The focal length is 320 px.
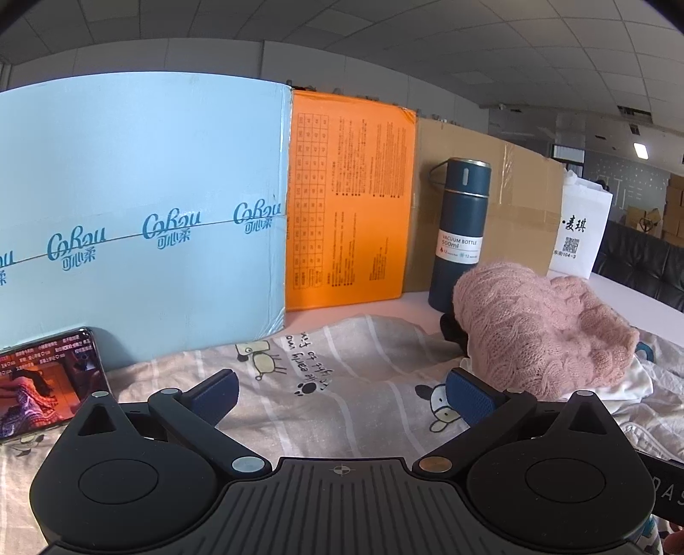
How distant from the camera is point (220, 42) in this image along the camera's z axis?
107.04 inches

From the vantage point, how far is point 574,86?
2651 millimetres

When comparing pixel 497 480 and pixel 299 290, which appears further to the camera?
pixel 299 290

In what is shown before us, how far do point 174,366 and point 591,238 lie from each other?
91.7 cm

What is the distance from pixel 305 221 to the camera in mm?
383

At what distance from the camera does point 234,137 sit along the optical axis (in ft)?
0.813

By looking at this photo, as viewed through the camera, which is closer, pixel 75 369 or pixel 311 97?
pixel 75 369

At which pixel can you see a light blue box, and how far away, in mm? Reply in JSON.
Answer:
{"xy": [141, 222], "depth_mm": 216}

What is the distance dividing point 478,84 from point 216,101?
17.176ft

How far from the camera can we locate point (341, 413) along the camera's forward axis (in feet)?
0.681

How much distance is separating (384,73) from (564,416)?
503.9 cm

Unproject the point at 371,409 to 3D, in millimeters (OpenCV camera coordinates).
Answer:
(20, 83, 217)

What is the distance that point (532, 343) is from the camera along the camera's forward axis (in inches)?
7.47

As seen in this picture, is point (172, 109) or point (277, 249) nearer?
point (172, 109)

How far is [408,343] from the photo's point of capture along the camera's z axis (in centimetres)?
32.5

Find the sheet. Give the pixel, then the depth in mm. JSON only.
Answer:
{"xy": [342, 354], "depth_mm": 326}

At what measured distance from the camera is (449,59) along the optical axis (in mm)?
3159

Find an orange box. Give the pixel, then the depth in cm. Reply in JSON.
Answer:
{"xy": [346, 201], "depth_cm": 39.5}

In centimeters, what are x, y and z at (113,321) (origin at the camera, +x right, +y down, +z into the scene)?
(-19.4, 2.4, 21.9)

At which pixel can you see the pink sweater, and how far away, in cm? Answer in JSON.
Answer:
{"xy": [538, 325], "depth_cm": 20.2}

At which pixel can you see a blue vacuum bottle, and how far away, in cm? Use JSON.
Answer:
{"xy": [460, 231], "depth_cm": 40.3}

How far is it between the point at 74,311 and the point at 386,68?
16.512 ft

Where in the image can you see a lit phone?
(47, 384)
